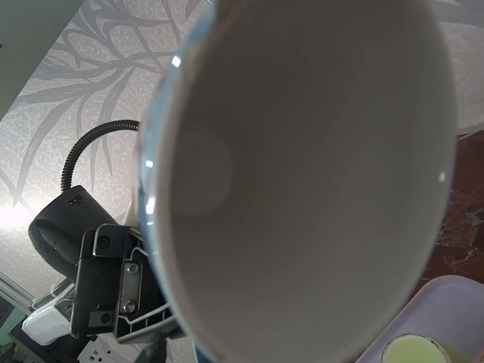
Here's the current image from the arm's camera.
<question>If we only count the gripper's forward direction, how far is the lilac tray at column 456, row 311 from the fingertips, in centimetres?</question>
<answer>Something like 14.3 centimetres.</answer>
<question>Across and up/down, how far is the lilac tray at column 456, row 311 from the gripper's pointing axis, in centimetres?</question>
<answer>Move the gripper 31.1 centimetres to the right and 15.2 centimetres down.</answer>
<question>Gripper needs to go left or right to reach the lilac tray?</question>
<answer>Right.</answer>
